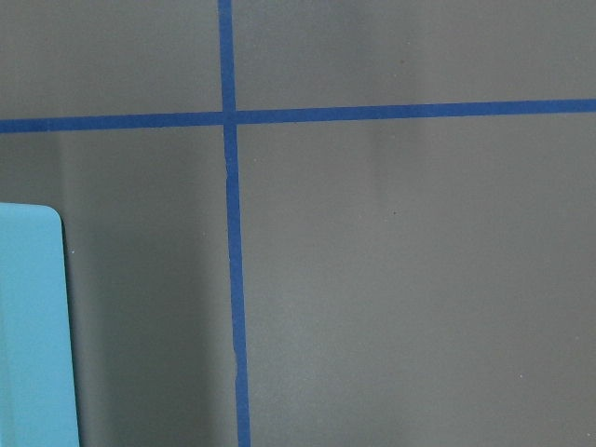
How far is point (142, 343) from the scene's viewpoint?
33.2cm

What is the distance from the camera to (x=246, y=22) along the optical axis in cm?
31.2

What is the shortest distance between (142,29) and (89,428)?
1.012 feet

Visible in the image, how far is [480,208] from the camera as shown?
328 millimetres

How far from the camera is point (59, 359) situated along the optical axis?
0.309 m

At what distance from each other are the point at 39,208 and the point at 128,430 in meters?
0.185

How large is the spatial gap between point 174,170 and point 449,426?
0.967ft

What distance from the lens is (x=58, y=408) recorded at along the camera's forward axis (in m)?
0.305

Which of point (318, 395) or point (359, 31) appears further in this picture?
point (318, 395)

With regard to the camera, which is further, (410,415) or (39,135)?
(410,415)

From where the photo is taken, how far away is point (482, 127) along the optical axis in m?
0.322

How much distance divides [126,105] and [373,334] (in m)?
0.255

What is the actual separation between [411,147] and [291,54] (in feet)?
0.369

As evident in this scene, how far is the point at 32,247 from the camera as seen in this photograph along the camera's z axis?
0.283 metres

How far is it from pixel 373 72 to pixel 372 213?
0.105 metres

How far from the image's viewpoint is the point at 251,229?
1.068 feet

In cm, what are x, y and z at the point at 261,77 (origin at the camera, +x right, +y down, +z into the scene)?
(-2.7, -10.6, 31.6)

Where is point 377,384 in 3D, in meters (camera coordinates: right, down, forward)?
(0.063, 0.128, 0.339)

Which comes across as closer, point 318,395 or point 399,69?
point 399,69

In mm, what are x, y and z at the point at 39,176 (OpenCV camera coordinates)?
(-193, -34, 319)

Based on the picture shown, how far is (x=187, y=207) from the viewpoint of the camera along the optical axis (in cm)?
32.3
